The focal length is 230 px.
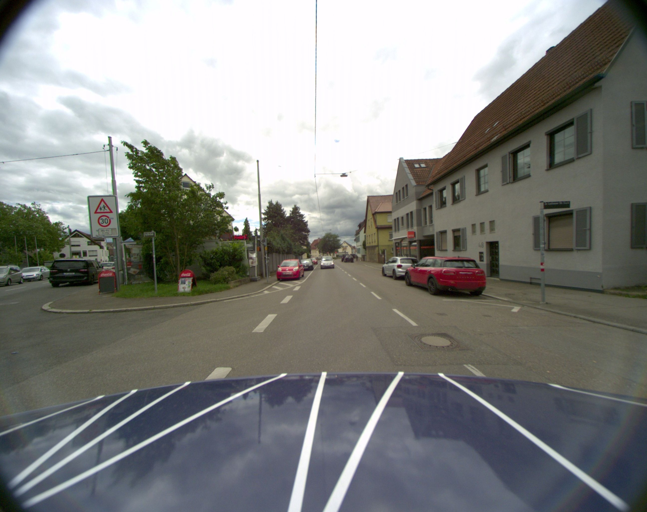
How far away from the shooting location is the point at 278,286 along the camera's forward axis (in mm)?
13733

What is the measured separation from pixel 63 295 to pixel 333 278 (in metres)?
15.0

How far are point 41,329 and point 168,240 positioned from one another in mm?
7066

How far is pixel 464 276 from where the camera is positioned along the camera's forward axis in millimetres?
7828

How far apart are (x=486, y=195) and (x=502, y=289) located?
214 inches

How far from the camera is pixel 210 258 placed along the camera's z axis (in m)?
13.5

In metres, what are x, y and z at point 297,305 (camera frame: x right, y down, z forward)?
(-0.95, 1.63, 7.94)

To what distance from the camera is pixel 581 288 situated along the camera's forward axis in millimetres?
7794

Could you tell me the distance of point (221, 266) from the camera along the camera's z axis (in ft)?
45.4

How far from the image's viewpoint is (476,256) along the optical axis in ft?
43.1

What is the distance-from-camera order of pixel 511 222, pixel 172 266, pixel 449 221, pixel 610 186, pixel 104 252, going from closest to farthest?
1. pixel 610 186
2. pixel 511 222
3. pixel 172 266
4. pixel 449 221
5. pixel 104 252

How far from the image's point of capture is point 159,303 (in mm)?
8691

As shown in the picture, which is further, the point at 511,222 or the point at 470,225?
the point at 470,225

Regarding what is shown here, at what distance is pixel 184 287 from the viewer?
9.98 meters

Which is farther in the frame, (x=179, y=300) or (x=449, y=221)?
(x=449, y=221)

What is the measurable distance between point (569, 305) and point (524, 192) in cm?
551

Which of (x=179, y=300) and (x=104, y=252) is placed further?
(x=104, y=252)

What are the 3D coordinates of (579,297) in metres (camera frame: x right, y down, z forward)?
(8.26, 1.25, 7.36)

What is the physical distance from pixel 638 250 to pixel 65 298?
23292 mm

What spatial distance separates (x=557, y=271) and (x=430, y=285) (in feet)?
16.1

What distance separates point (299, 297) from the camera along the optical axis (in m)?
9.55

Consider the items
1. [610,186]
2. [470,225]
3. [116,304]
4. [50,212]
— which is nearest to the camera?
[610,186]

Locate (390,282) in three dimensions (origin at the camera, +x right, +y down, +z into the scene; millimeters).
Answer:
(3806, 1360, 13128)
